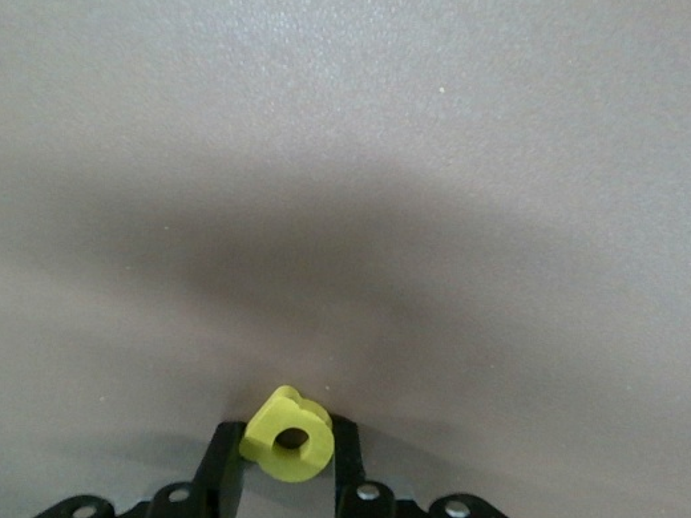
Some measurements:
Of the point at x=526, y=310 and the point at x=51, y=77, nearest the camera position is the point at x=51, y=77.
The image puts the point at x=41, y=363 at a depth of 0.145 metres.
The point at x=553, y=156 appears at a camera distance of 0.138 metres.
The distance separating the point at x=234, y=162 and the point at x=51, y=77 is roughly 0.051 metres.
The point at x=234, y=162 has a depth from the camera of 0.134 metres.
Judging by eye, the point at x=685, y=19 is 0.131 metres from the camera.
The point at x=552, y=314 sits 0.149 metres from the camera.
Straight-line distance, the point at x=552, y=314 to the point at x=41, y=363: 0.148 metres.
